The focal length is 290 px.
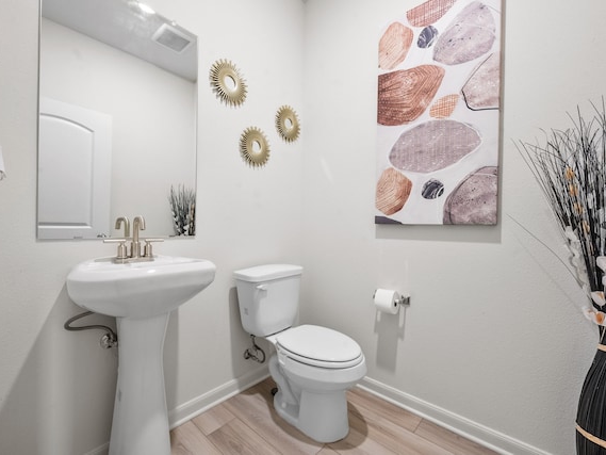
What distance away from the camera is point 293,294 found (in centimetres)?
172

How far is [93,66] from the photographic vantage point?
1174 mm

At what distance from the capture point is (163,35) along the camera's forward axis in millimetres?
1359

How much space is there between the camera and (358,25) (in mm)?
1751

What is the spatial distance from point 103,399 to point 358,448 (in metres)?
1.12

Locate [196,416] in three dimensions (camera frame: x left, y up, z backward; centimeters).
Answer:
(55, -96, -148)

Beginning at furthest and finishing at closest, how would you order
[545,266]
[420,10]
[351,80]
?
[351,80] > [420,10] > [545,266]

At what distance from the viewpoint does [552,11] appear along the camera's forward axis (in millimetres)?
1187

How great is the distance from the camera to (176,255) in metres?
1.39

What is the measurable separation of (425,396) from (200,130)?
1.81 meters

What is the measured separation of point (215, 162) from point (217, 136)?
14 centimetres

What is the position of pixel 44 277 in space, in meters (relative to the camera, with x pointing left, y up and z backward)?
(0.94, -0.18, -1.05)

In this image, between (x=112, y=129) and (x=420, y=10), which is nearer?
(x=112, y=129)

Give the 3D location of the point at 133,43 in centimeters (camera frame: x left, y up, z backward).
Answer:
(75, 82, -128)

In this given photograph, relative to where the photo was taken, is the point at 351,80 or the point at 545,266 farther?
the point at 351,80

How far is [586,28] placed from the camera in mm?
1121

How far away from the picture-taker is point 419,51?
1509 millimetres

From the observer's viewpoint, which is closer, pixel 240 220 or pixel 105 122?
pixel 105 122

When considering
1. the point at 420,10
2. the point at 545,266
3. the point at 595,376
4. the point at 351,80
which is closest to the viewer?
the point at 595,376

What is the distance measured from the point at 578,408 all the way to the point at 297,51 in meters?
2.32

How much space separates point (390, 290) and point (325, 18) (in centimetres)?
179

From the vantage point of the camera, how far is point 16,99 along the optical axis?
989 millimetres

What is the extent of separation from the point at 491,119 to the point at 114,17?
5.54 feet
